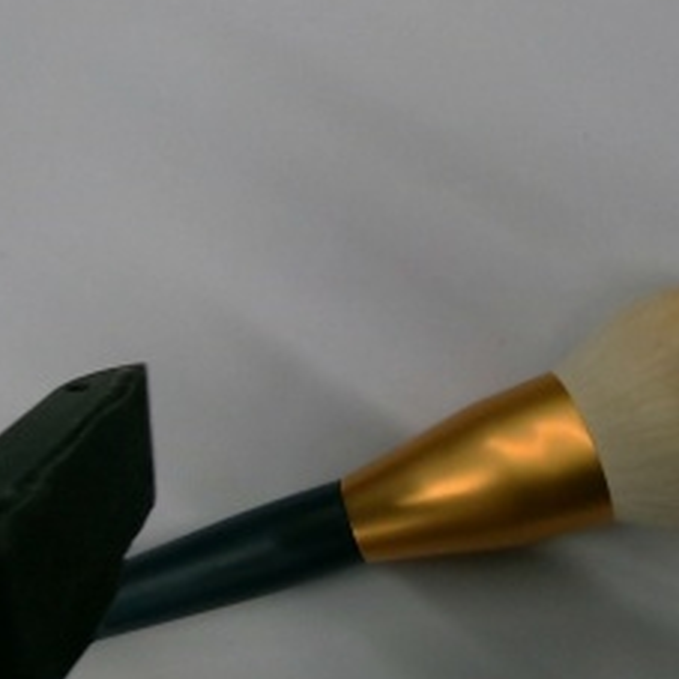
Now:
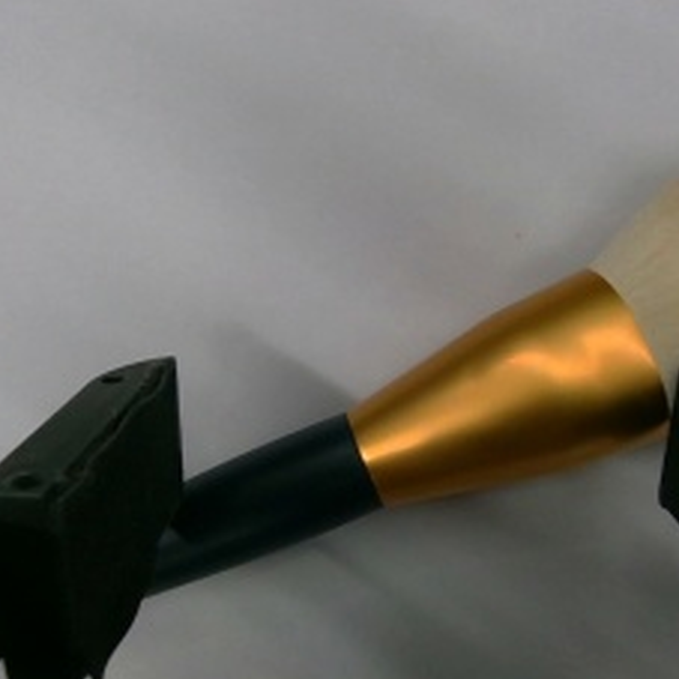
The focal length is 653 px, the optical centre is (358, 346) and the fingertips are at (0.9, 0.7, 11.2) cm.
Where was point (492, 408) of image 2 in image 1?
[461, 482]
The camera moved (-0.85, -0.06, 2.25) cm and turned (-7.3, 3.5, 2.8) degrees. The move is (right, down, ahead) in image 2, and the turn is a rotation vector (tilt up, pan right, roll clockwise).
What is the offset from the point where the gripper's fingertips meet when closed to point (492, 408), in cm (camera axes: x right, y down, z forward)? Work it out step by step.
Same point in image 1: (461, 482)
Lens distortion: small
Corrected for the turn = (461, 482) rotated by (7.3, -3.5, -2.8) degrees = (423, 392)
Disparity in x = 423 - 492 = -69 px
Pixels from centre = 423 - 358 = 65 px
Depth = (focal length * move right - pixels from centre * move ahead) / disparity = (653 * (-0.85) - 65 * 2.25) / (-69) = (-555.05 - 146.25) / (-69) = -701.3 / (-69) = 10.2 cm
Right of the camera = (x - centre x) * depth / focal length = (492 - 358) * 10.2 / 653 = 2.1 cm
Down from the camera = (y - centre y) * depth / focal length = (408 - 346) * 10.2 / 653 = 1.0 cm
From the fingertips = (right, down, depth) - fingertips = (2.1, 1.0, 10.2) - (0.9, 0.7, 11.2) = (1.2, 0.3, -1.0) cm
Between the fingers? yes
